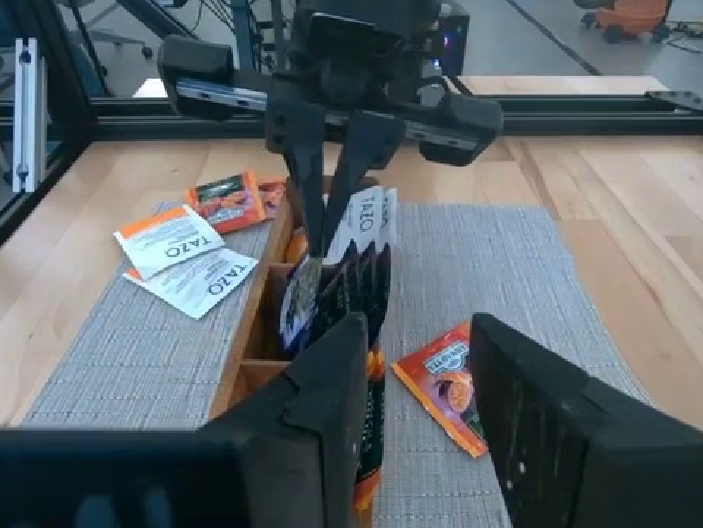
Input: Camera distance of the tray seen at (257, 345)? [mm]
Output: 278 mm.
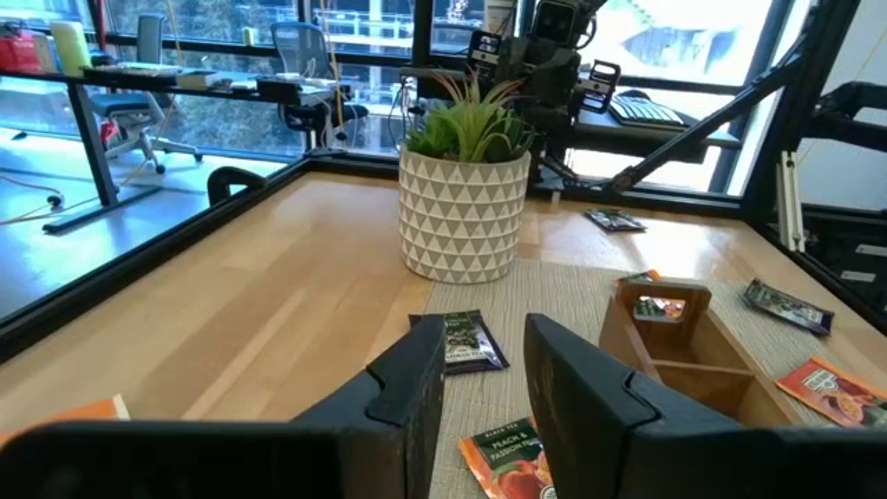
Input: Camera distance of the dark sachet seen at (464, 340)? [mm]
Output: 366 mm.
